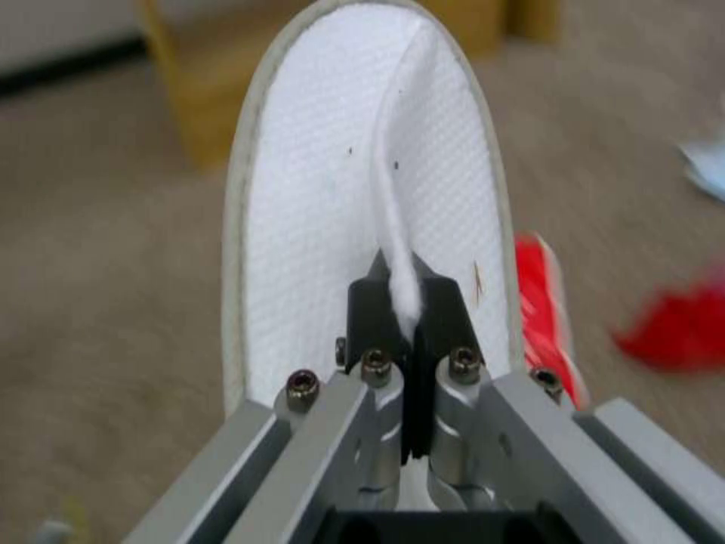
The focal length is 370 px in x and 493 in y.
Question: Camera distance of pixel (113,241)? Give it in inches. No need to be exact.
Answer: 16 inches

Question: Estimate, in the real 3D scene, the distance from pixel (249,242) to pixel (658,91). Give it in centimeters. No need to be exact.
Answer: 59 centimeters

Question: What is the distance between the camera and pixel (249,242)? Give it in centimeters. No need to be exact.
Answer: 14 centimeters

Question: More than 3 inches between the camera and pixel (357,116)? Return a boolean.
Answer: true

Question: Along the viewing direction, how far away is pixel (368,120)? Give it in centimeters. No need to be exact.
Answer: 15 centimeters

